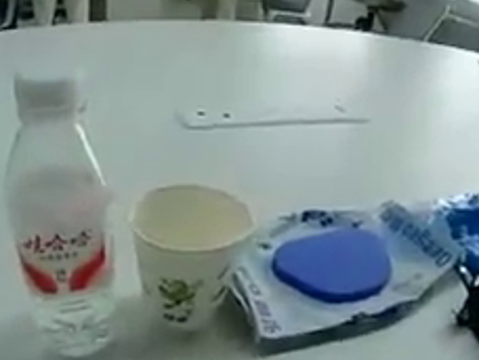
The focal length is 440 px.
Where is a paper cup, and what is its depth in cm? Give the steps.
Pixel: (190, 230)
Edges: (157, 310), (205, 189)
Size in the image = √((205 − 157)² + (310 − 189)²) = 130 px
True size ≈ 8.3 cm
Distance from the camera = focal length × true size ÷ size in the image = 440 × 8.3 ÷ 130 = 28.1 cm
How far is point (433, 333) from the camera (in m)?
0.31
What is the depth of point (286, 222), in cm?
38.8
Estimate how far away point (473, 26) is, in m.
2.12
